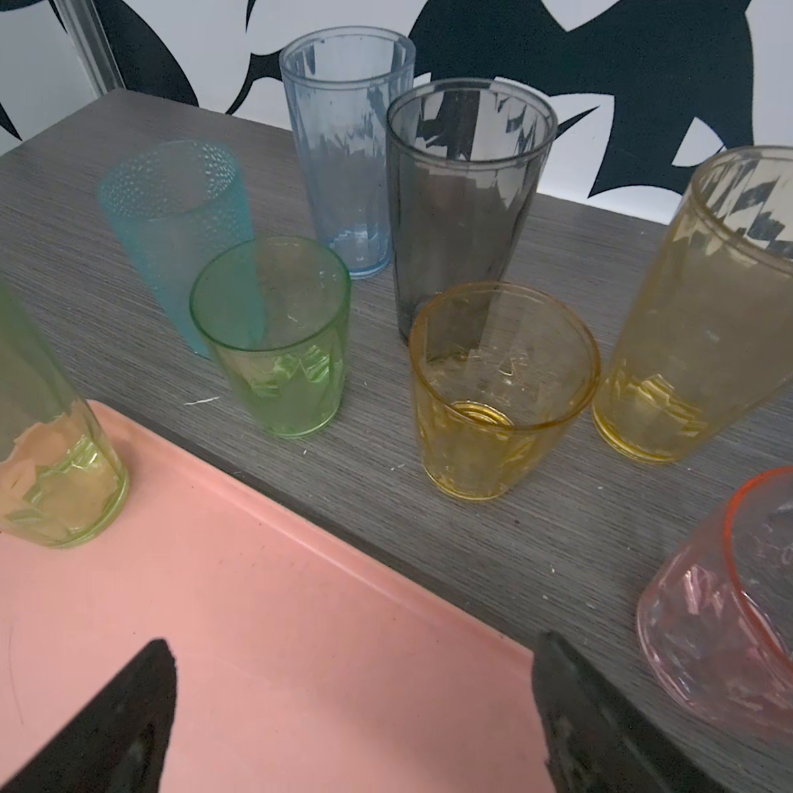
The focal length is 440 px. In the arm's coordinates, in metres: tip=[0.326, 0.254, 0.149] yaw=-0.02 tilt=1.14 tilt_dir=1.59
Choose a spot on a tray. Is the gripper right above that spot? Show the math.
Tray: at (349, 686)
Spot straight below the gripper: (373, 717)
Gap right in the image ~ -0.011 m
Gap up in the image ~ 0.012 m
Image right, in the arm's axes = (cos(yaw), sin(yaw)) = (cos(-0.02), sin(-0.02)) = (1.000, -0.020)
Image up, in the arm's axes = (-sin(yaw), cos(yaw)) = (0.020, 1.000)
Move = gap right * image right + gap up * image up = -0.011 * (1.000, -0.020) + 0.012 * (0.020, 1.000) = (-0.011, 0.012) m
Goal = tip + move = (0.326, 0.254) + (-0.011, 0.012) = (0.315, 0.266) m
Length of the move = sqrt((-0.011)**2 + 0.012**2) = 0.016 m
Lined up (within 0.02 m)? 0.016 < 0.02, so yes
